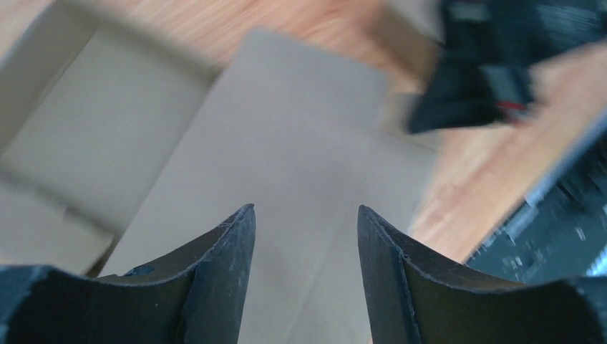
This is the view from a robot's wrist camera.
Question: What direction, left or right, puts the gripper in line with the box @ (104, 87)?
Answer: Left

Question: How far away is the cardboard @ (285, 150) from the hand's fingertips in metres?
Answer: Approx. 0.156 m

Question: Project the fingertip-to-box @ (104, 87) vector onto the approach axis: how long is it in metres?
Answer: Approx. 0.240 m

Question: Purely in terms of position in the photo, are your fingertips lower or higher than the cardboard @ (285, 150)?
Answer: Lower

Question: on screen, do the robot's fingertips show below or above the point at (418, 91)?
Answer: Below

